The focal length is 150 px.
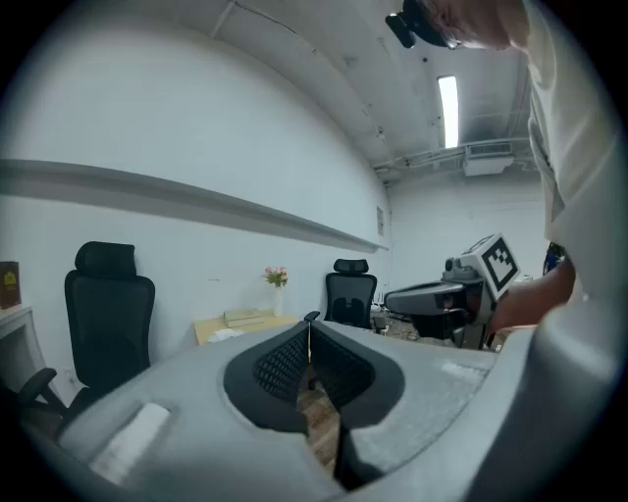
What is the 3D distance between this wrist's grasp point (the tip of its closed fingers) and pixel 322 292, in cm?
158.8

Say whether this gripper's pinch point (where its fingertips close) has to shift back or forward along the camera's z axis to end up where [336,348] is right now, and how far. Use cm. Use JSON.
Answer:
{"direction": "back", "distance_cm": 3.7}

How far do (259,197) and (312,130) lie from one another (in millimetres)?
1188

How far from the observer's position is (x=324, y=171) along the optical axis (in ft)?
5.046

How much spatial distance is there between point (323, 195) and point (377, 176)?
101.87 inches

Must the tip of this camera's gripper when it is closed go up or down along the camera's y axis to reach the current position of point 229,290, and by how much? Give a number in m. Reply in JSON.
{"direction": "down", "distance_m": 0.228}

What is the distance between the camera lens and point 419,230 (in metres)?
3.230

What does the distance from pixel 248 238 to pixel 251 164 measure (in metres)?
0.529

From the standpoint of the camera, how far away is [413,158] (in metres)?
2.639

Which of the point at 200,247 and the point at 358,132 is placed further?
the point at 358,132

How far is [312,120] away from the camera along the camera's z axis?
1.460 metres

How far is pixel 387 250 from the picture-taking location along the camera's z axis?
3.444 metres

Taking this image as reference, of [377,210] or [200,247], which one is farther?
[377,210]

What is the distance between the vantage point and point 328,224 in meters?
1.505

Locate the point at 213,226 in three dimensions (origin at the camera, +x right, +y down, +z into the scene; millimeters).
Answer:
(-642, -143, 849)

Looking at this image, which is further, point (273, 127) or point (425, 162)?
point (425, 162)

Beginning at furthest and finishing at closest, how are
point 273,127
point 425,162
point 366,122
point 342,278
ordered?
point 425,162, point 366,122, point 342,278, point 273,127

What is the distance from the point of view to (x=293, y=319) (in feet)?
3.194

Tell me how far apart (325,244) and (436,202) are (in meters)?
3.439

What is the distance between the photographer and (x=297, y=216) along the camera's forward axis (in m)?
1.191

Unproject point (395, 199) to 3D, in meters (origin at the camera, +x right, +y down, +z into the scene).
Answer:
(2.291, -1.369, 3.666)

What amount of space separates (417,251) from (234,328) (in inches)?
154.36

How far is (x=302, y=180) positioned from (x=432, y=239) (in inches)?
137.33

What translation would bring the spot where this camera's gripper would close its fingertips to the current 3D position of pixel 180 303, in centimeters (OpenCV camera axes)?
(-78.2, 26.6, 55.4)

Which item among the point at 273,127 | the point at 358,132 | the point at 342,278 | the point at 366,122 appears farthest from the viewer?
the point at 358,132

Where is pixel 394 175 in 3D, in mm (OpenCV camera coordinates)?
(2171, -1963, 3391)

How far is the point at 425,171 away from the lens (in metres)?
3.132
